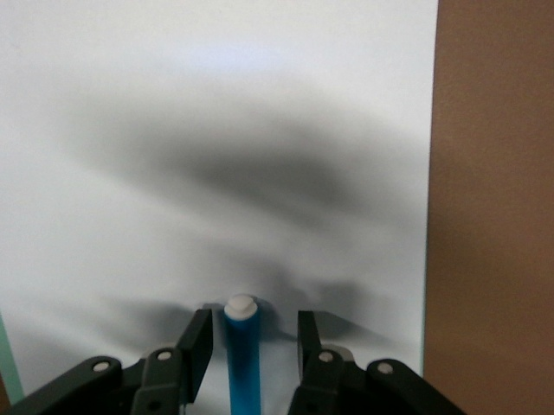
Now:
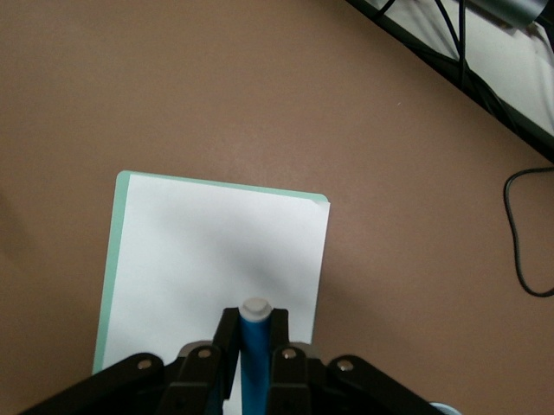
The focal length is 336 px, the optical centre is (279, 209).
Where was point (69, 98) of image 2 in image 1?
out of view
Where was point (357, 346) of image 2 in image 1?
[523, 303]
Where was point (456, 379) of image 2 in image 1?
out of view
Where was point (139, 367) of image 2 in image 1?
on the gripper
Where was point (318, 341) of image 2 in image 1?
[437, 309]
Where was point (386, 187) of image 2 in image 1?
out of view
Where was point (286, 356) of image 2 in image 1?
on the gripper
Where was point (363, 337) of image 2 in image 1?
[538, 284]
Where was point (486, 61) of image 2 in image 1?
out of view
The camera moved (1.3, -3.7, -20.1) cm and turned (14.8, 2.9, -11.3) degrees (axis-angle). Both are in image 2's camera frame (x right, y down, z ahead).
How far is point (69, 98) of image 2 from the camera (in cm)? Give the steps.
Same point in image 1: out of view, so can't triangulate
Depth: about 34.9 cm
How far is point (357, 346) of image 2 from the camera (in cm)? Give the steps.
Same point in image 1: (523, 303)
Lens distortion: small
Without the rotation = (523, 303) rotated by (-14.8, -2.9, 11.3) degrees = (494, 452)
Parallax in x = 494 - 357 = 137 px
Pixels from centre = 494 - 279 = 215 px
Depth = (focal length * move right - pixels from centre * move ahead) / parallax = (336 * 1.3 - 215 * (-20.1)) / 137 = (436.8 - (-4321.5)) / 137 = 4758.3 / 137 = 34.7 cm
